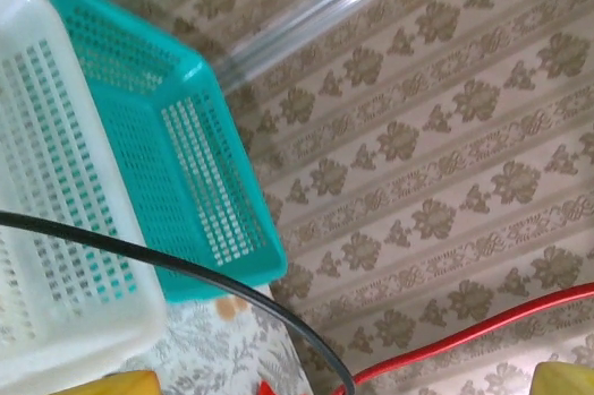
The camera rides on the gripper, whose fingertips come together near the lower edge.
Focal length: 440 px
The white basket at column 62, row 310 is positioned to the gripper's left.
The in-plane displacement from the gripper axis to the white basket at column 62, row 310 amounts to 0.238 metres to the left and 0.157 metres down.
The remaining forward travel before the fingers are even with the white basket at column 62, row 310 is 0.237 metres.
